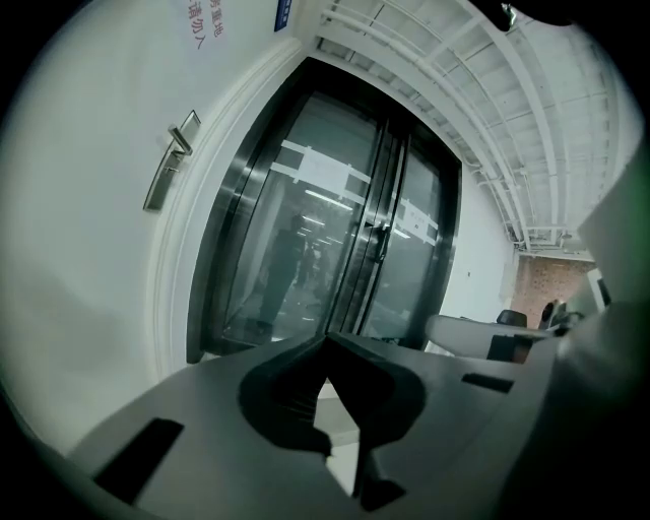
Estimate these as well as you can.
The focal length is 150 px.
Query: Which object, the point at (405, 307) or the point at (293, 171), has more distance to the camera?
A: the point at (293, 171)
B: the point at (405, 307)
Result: B
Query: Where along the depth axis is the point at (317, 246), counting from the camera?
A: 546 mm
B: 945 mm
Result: B
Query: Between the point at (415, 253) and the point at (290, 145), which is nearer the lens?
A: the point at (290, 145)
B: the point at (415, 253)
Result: A
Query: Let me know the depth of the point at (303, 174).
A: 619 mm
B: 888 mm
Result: B
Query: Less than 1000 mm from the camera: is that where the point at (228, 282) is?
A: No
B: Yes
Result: B
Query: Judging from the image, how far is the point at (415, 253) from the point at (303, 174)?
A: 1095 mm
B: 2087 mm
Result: A
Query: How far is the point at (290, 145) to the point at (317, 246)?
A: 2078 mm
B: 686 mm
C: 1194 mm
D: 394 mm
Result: B
